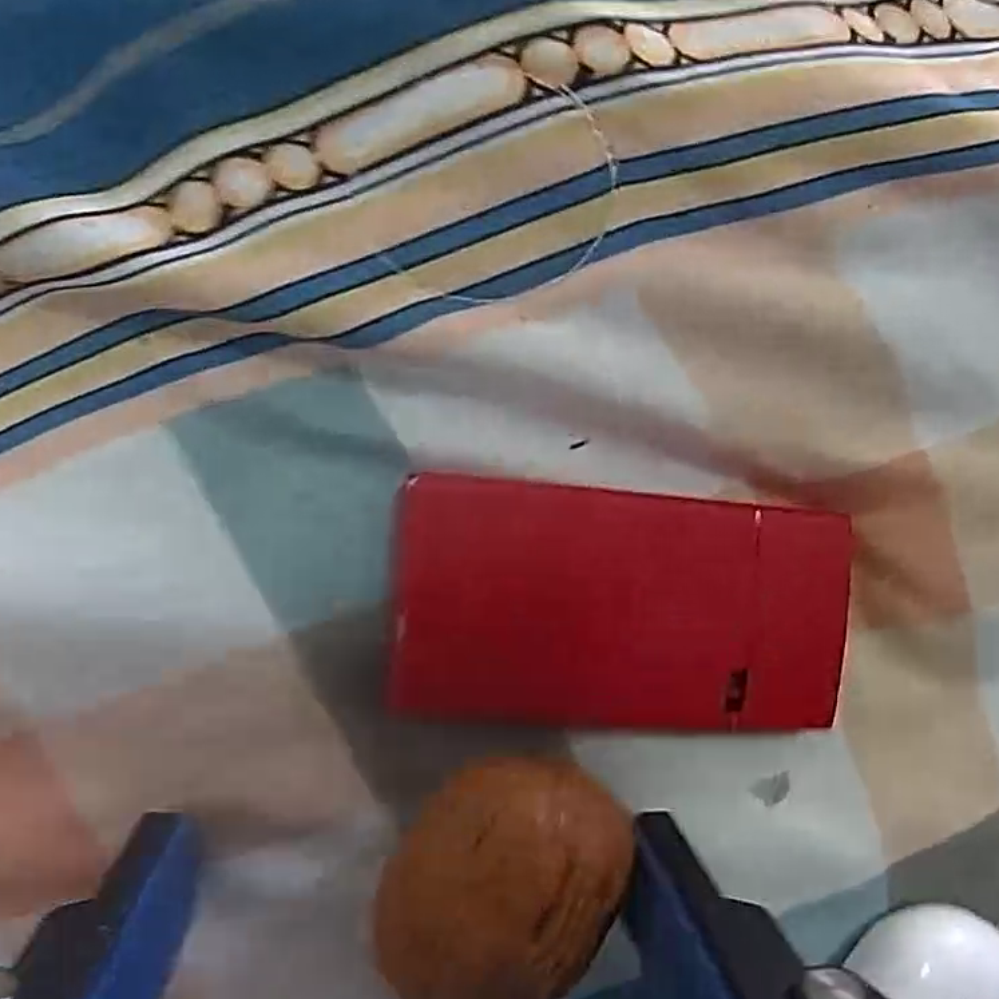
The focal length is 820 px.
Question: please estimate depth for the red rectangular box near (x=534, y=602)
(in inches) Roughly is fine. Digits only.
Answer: 4

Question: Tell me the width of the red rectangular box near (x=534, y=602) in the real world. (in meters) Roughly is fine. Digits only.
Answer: 0.03

